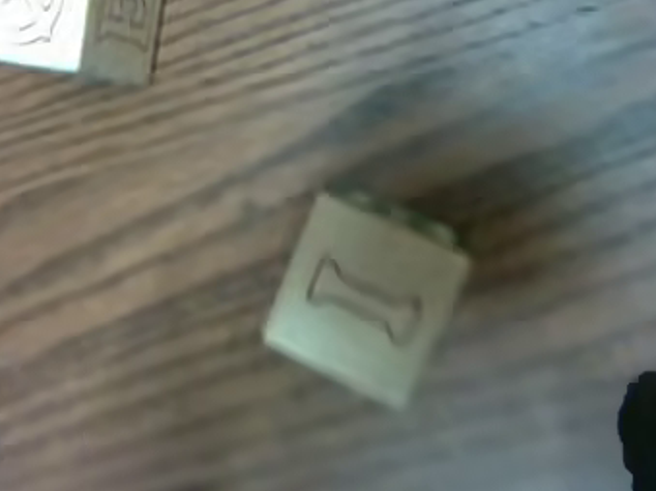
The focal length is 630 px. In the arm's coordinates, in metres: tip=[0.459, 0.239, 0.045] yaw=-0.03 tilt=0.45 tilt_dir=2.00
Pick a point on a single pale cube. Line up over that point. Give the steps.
Single pale cube: at (368, 300)
Spot straight below the gripper: (345, 361)
Gap right in the picture ≈ 0.004 m
Gap up in the picture ≈ 0.012 m
Picture right, in the arm's axes = (cos(yaw), sin(yaw)) = (cos(-0.03), sin(-0.03)) = (1.000, -0.030)
Picture up, in the arm's axes = (-sin(yaw), cos(yaw)) = (0.030, 1.000)
Move = gap right × picture right + gap up × picture up = 0.004 × (1.000, -0.030) + 0.012 × (0.030, 1.000) = (0.004, 0.012) m
New position = tip + move = (0.459, 0.239) + (0.004, 0.012) = (0.463, 0.251) m
Distance to move = √(0.004² + 0.012²) = 0.013 m
Already lined up (within 0.02 m)? 0.013 < 0.02, so yes
